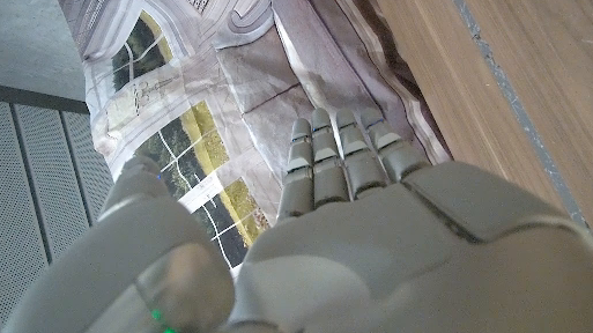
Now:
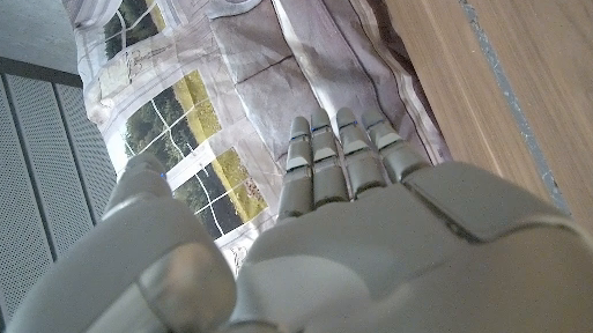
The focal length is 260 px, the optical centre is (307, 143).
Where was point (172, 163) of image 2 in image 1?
[179, 194]
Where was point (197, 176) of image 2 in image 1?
[204, 207]
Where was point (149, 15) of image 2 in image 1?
[157, 47]
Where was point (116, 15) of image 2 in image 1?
[124, 47]
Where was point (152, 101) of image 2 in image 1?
[159, 132]
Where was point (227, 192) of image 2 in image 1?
[235, 224]
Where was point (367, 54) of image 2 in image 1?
[373, 81]
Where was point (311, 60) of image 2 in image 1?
[318, 88]
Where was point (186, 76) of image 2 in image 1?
[193, 107]
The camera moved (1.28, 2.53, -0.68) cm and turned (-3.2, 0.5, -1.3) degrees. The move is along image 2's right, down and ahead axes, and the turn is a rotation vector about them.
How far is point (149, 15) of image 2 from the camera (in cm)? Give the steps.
Same point in image 1: (157, 47)
Lens distortion: small, but non-square pixels can throw off triangulation
Depth by eye ~ 70.2 cm
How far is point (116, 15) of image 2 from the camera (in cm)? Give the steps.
Same point in image 1: (124, 47)
Lens distortion: small, but non-square pixels can throw off triangulation
Depth by eye ~ 74.1 cm
